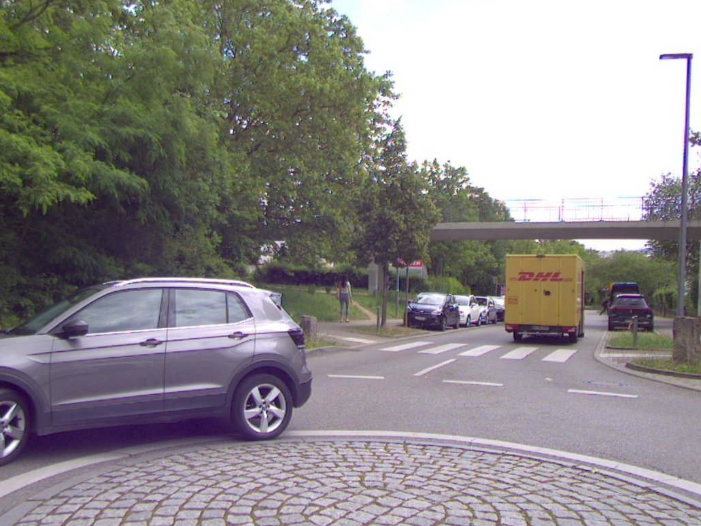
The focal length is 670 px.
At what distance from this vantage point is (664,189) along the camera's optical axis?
45.5 m

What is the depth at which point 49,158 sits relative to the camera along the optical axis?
43.0 feet

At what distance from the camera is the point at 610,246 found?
72.5 metres

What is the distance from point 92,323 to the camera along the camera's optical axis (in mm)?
5827

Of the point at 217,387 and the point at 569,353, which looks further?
the point at 569,353

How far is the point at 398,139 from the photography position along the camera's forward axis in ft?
77.8

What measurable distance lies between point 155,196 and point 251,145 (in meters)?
11.8

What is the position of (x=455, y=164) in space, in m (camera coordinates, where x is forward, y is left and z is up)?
(52.88, -7.90, 7.27)

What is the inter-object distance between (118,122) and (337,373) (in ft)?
25.8

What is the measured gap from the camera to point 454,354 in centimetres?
1520

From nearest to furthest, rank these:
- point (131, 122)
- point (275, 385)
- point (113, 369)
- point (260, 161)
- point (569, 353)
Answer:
point (113, 369), point (275, 385), point (131, 122), point (569, 353), point (260, 161)

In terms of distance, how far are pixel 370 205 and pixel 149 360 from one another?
17.4 metres

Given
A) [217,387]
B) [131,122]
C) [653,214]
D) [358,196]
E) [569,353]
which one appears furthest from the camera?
[653,214]

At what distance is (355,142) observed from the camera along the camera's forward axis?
31.8 metres

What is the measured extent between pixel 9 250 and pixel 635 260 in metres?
65.2

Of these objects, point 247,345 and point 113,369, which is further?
point 247,345

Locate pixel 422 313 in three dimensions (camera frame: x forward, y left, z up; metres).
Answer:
(27.14, -2.78, -1.95)

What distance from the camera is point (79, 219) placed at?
20.9 metres

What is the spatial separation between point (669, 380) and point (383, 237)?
39.4ft

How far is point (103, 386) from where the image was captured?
5945 mm

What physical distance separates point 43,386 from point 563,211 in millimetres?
41590

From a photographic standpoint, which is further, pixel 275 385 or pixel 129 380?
pixel 275 385

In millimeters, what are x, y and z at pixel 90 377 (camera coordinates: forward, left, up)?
(5878, 2377, -1006)
